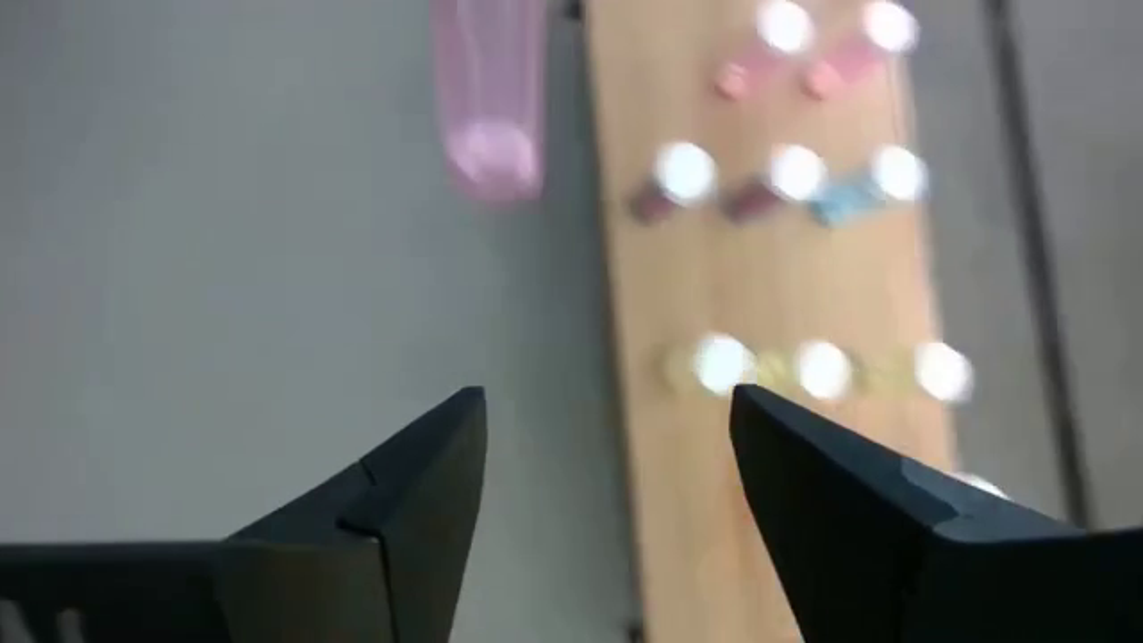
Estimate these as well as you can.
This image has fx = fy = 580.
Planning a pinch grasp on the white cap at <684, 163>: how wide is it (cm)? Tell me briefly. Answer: Side to side, the width of the white cap at <684, 163> is about 2.9 cm.
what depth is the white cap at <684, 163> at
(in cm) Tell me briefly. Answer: The white cap at <684, 163> lies at roughly 26.8 cm from the camera.
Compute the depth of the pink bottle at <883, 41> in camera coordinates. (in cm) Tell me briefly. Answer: The estimated depth of the pink bottle at <883, 41> from the camera is 29.3 cm.
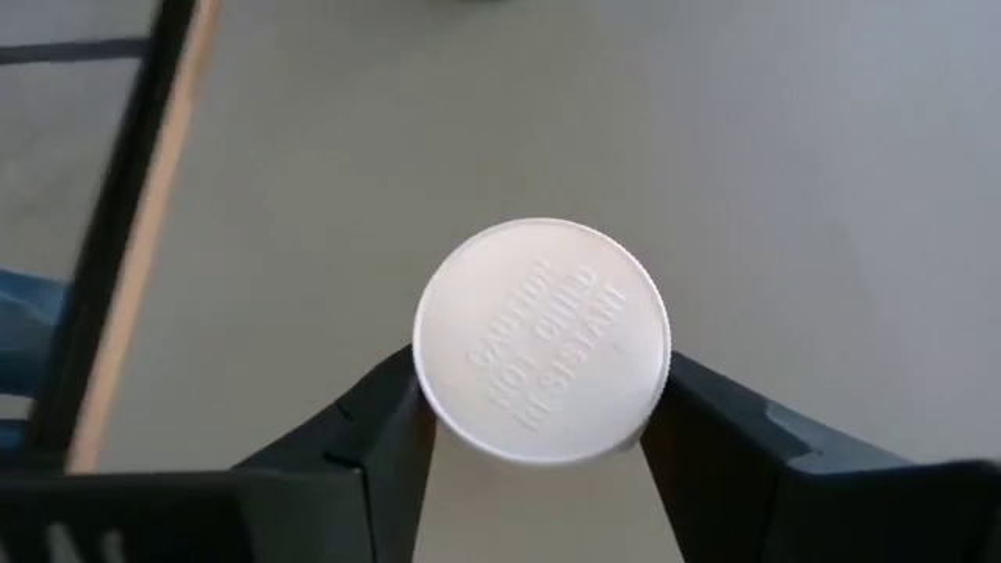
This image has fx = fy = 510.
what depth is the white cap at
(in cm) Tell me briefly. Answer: The white cap lies at roughly 8.8 cm from the camera.
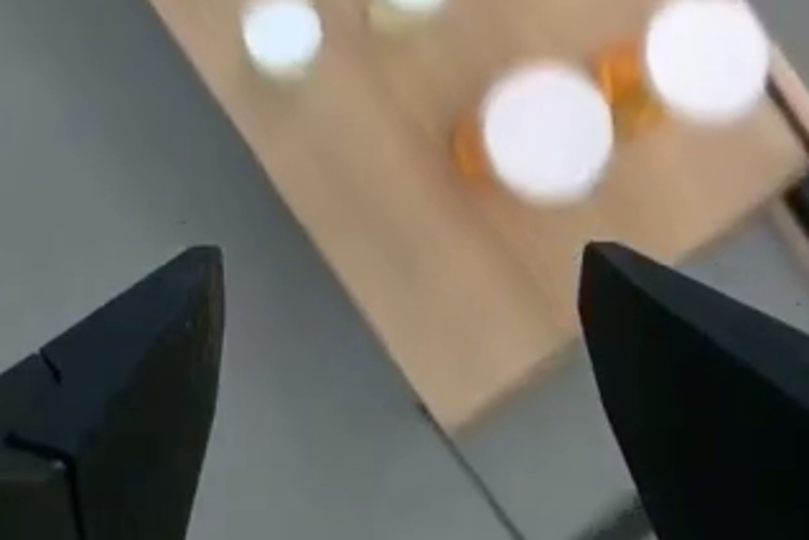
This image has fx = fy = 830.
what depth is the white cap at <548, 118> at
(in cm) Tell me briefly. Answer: The white cap at <548, 118> lies at roughly 27.9 cm from the camera.
